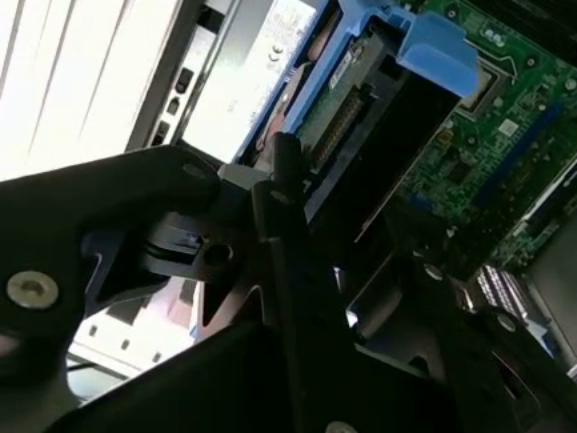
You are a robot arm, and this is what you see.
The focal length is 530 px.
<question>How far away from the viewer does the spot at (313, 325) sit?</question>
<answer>8.2 centimeters</answer>
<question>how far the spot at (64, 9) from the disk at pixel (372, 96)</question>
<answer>39.5 centimeters</answer>
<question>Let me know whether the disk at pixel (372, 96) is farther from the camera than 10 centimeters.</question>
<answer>yep</answer>
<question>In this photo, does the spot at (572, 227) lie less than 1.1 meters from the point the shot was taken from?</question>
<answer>yep</answer>
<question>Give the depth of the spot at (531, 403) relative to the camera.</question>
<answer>10.3 centimeters</answer>
